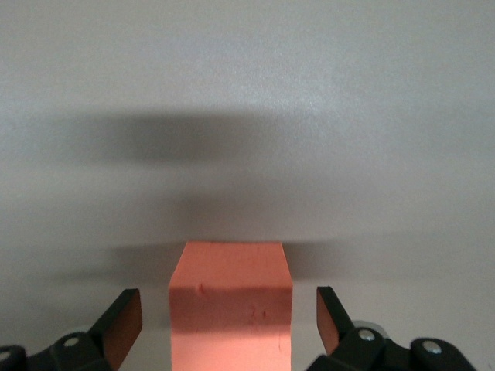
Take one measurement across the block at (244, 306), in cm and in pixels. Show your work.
Physical span ≈ 6.0 cm
Edge pixels: (169, 306), (291, 306)
Span in pixels = 291 − 169 = 122 px
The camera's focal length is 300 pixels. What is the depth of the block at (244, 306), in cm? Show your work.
Depth = focal length × physical span ÷ span in pixels = 300 × 6.0 ÷ 122 = 14.8 cm
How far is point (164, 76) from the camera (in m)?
0.177
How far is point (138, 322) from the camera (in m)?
0.146
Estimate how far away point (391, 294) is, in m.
0.210
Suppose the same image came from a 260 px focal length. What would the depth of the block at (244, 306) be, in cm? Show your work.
Depth = focal length × physical span ÷ span in pixels = 260 × 6.0 ÷ 122 = 12.8 cm
